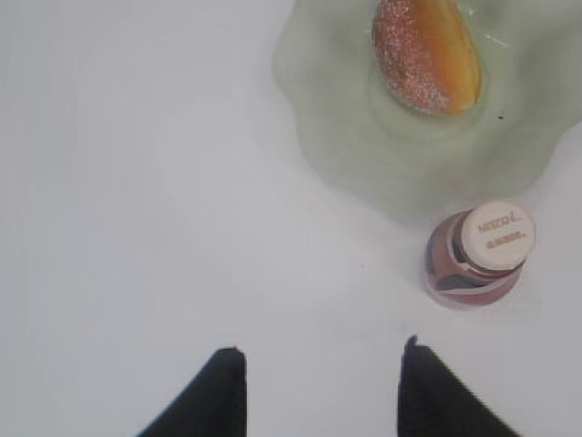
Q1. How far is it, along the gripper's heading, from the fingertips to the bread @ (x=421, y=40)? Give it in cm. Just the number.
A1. 31.9

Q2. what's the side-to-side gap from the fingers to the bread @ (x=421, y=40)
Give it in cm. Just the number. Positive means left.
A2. -7.0

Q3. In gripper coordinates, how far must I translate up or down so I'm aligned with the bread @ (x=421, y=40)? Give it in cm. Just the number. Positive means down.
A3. -5.0

